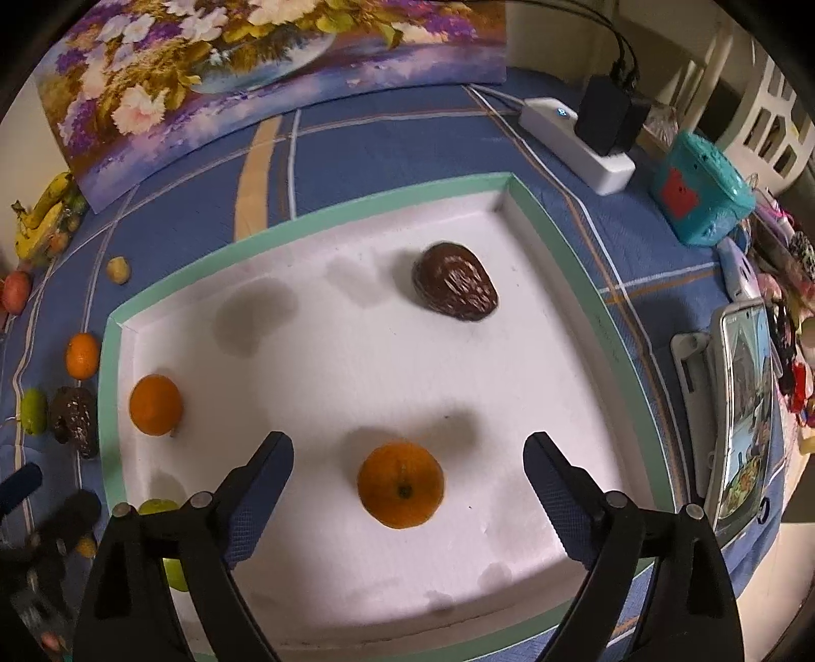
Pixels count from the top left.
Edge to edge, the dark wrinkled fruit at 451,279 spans 3 cm.
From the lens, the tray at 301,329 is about 16 cm away.
